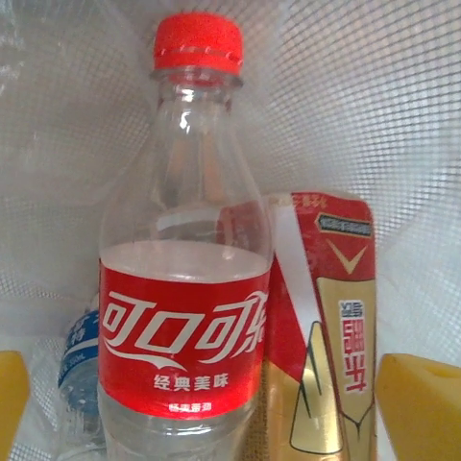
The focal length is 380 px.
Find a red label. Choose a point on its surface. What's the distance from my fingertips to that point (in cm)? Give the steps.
Where the fingertips would meet: pixel (201, 371), depth ~ 9.4 cm
Red label: pixel (181, 346), depth ~ 11.2 cm
Forward = object depth - fingertip depth = 11.2 - 9.4 = 1.8 cm
Right of the fingertips ~ -0.6 cm
Down from the fingertips ~ -0.1 cm
Straight-line distance = sqrt(forward**2 + right**2 + down**2) = sqrt(1.8**2 + (-0.6)**2 + (-0.1)**2) = 1.9 cm
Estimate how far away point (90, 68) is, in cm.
12.6
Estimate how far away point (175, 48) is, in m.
0.117
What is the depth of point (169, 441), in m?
0.119
